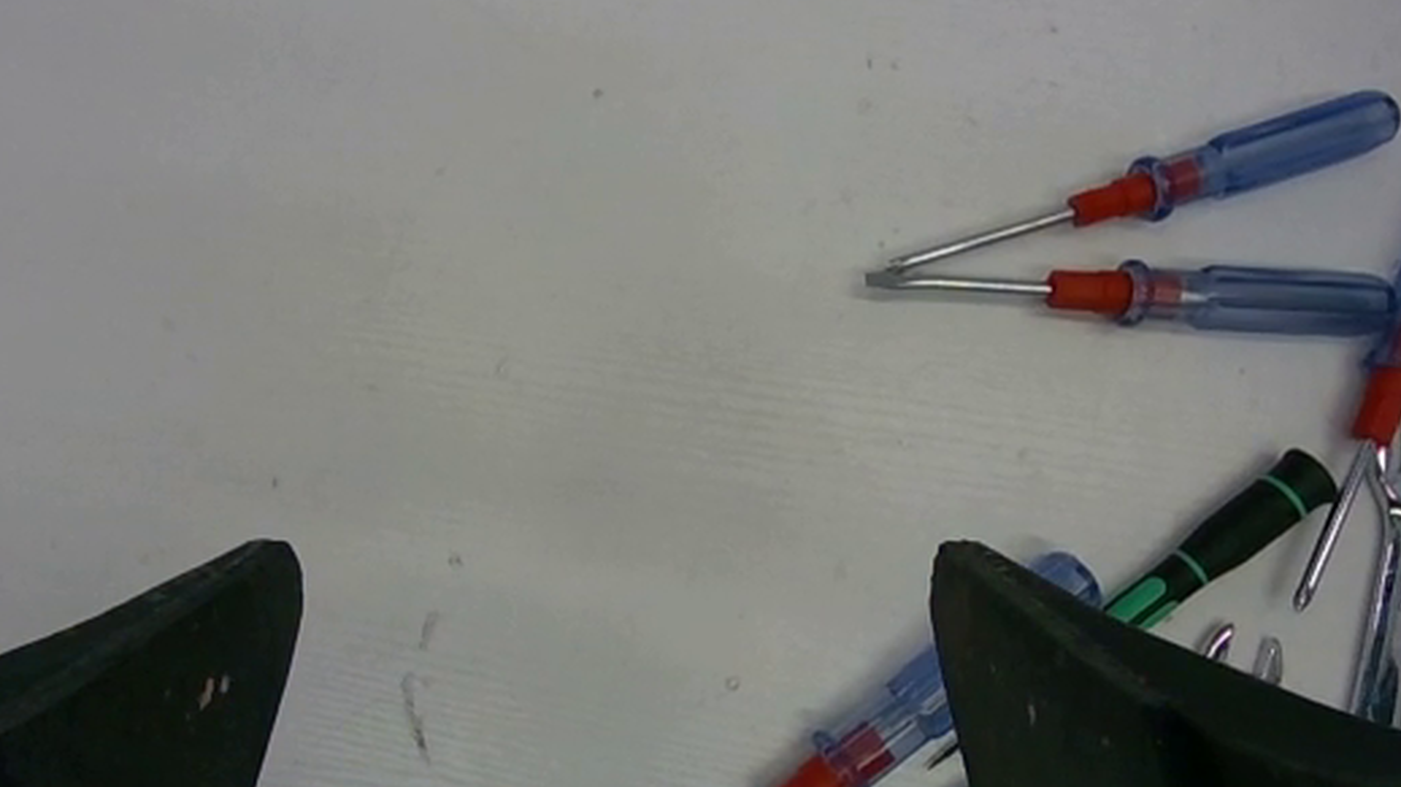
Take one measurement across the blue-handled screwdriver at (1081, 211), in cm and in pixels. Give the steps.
True size: about 16.0 cm
Edge pixels: (892, 272), (1397, 110)
Size in pixels = sqrt((1397 - 892)^2 + (272 - 110)^2) = 530 px
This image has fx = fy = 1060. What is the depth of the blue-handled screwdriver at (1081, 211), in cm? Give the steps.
Depth = focal length * true size / size in pixels = 1060 * 16.0 / 530 = 32.0 cm
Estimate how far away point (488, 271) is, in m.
0.331
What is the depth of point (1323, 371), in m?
0.325
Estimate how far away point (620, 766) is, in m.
0.319
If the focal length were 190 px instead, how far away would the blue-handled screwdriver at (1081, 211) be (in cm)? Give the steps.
Depth = focal length * true size / size in pixels = 190 * 16.0 / 530 = 5.7 cm
